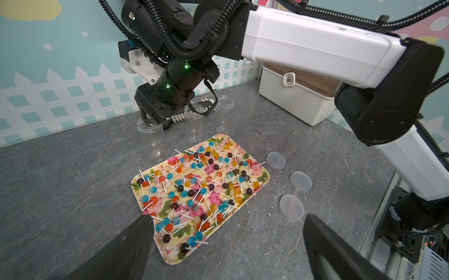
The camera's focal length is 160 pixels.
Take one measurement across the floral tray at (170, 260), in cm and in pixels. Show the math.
True size ≈ 21.5 cm
Edges: (179, 152), (221, 225)
Size in the image = √((221 − 179)² + (225 − 152)²) = 84 px
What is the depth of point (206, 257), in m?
0.285
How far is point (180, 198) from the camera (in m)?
0.357
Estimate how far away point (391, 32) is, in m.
0.180
